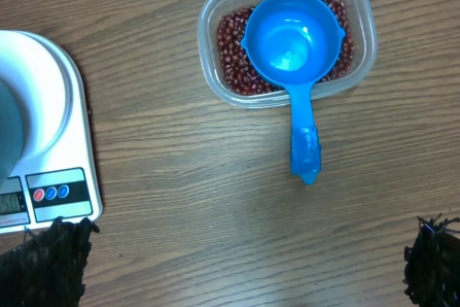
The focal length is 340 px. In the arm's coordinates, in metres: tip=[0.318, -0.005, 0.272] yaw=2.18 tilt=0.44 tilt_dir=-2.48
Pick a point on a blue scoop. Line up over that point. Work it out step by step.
Blue scoop: pixel (293, 31)
Where the gripper would land: (260, 156)
Offset right in the image ~ 0.034 m
Offset up in the image ~ 0.130 m
Image right, in the arm's axes = (cos(yaw), sin(yaw)) = (cos(2.18), sin(2.18)) = (-0.572, 0.820)
Image up, in the arm's axes = (-sin(yaw), cos(yaw)) = (-0.820, -0.572)
Move = offset right * image right + offset up * image up = 0.034 * (-0.572, 0.820) + 0.130 * (-0.820, -0.572) = (-0.126, -0.046) m
New position = tip + move = (0.318, -0.005) + (-0.126, -0.046) = (0.192, -0.051) m
Distance to move = sqrt((-0.126)**2 + (-0.046)**2) = 0.134 m
Lined up to begin with (within 0.02 m)? 0.134 >= 0.02, so no
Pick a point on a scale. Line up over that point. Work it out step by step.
Scale: pixel (48, 190)
Where the gripper would land: (260, 156)
Offset right in the image ~ -0.232 m
Offset up in the image ~ -0.038 m
Image right, in the arm's axes = (cos(yaw), sin(yaw)) = (cos(2.18), sin(2.18)) = (-0.572, 0.820)
Image up, in the arm's axes = (-sin(yaw), cos(yaw)) = (-0.820, -0.572)
Move = offset right * image right + offset up * image up = -0.232 * (-0.572, 0.820) + (-0.038) * (-0.820, -0.572) = (0.164, -0.169) m
New position = tip + move = (0.318, -0.005) + (0.164, -0.169) = (0.482, -0.174) m
Distance to move = sqrt(0.164**2 + (-0.169)**2) = 0.235 m
Lined up to begin with (within 0.02 m)? 0.235 >= 0.02, so no
